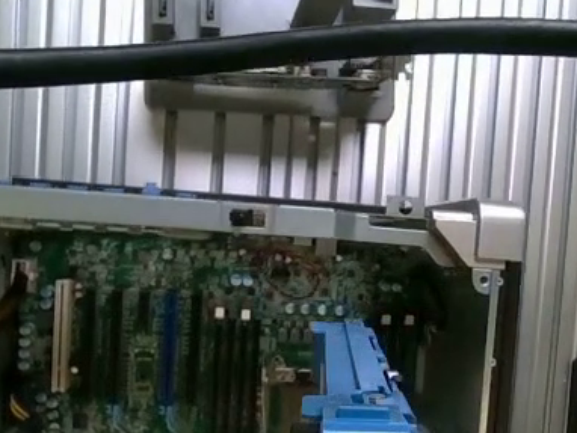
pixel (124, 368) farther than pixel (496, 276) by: 12cm
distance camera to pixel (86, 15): 49cm
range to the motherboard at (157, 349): 48cm
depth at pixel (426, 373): 49cm
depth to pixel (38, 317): 46cm
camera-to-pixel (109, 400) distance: 46cm
